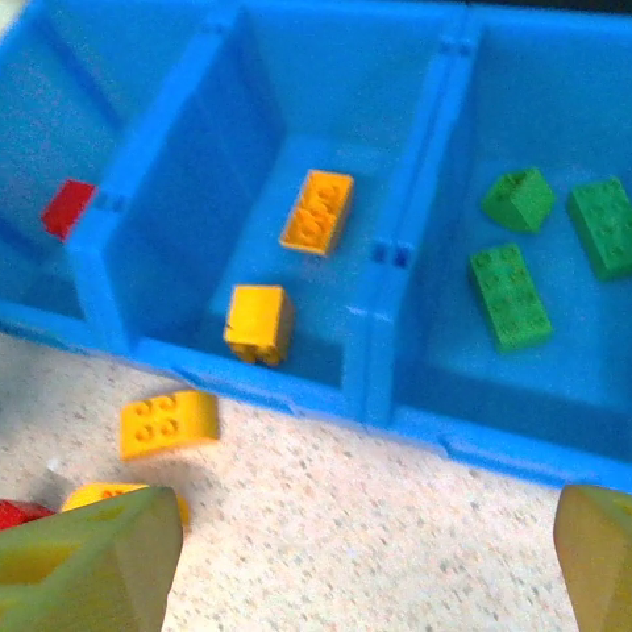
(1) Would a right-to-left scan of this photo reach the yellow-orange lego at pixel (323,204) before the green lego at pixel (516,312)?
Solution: no
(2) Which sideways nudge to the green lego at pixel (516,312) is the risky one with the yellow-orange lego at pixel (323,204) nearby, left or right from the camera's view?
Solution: left
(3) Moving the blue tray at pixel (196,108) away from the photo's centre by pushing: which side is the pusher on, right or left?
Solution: right
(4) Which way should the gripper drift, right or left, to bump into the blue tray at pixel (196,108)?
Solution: left
